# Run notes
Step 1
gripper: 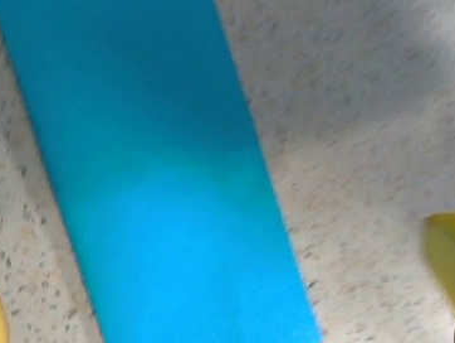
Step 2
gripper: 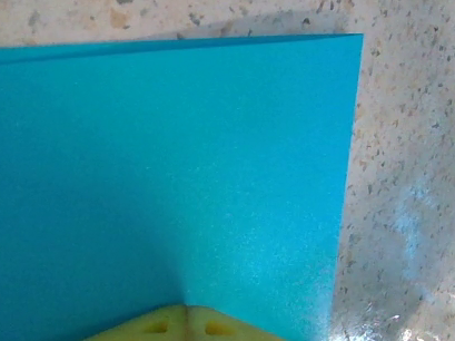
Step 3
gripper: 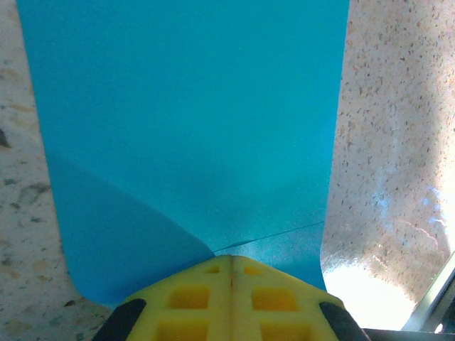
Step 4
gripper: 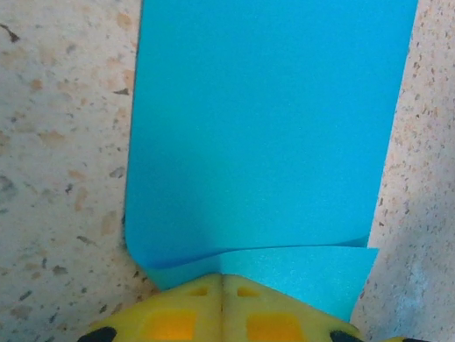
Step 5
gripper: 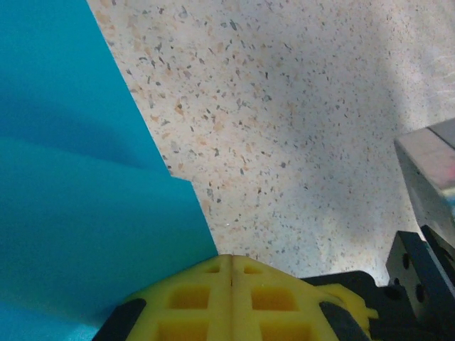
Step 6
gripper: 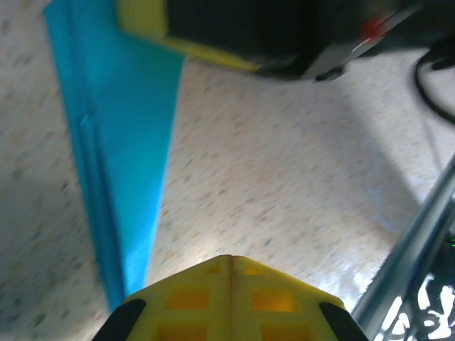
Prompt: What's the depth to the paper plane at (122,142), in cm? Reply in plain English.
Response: Looking through the camera, the paper plane at (122,142) is about 12.0 cm away.

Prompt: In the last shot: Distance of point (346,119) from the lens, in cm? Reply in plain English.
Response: The distance between the lens and point (346,119) is 23.2 cm.

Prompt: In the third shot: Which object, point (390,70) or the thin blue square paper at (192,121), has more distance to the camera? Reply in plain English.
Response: Checking point (390,70) against the thin blue square paper at (192,121), the farther from the camera turns out to be point (390,70).

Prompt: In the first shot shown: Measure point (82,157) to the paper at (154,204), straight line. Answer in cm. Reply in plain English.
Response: A string stretched from point (82,157) to the paper at (154,204) would measure 3.7 cm.

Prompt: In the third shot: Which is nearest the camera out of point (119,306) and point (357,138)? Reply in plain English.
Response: Between point (119,306) and point (357,138), the one more in the foreground is point (119,306).

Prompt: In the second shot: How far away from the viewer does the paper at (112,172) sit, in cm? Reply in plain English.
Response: The paper at (112,172) is at a depth of 7.2 cm.

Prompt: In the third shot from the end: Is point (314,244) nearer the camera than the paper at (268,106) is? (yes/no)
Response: No

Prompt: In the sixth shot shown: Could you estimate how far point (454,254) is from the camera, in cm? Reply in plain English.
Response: The estimated depth of point (454,254) from the camera is 32.8 cm.

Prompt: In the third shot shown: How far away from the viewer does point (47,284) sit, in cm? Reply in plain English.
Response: Looking through the camera, point (47,284) is about 6.2 cm away.

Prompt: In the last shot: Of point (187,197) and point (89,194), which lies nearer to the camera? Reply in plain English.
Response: Comparing how far point (187,197) and point (89,194) are from the camera, the nearer is point (89,194).

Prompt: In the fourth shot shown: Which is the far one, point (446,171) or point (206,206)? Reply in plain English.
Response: Between point (446,171) and point (206,206), the one lying at greater depth is point (446,171).

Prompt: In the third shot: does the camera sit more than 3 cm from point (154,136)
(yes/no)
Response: Yes

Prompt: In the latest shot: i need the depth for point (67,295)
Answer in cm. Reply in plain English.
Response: Point (67,295) has a depth from the camera of 10.4 cm.

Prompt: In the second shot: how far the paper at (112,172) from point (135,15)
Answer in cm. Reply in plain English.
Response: The 3D distance between the paper at (112,172) and point (135,15) comes to 2.6 cm.

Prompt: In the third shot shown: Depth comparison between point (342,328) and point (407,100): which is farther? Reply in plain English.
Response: Of the two, point (342,328) and point (407,100), the farther is point (407,100).

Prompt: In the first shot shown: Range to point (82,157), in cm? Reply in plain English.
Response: The distance from the camera to point (82,157) comes out to 20.1 cm.

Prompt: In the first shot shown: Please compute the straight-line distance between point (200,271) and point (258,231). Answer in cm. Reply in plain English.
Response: The distance from point (200,271) to point (258,231) is 3.5 cm.

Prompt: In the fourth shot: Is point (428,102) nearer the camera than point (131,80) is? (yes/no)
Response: No

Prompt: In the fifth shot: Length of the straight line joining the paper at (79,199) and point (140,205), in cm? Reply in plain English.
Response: The segment joining the paper at (79,199) and point (140,205) has a length of 1.5 cm.

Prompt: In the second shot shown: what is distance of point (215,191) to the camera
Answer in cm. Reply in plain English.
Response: From where the picture was taken, point (215,191) is about 8.9 cm away.

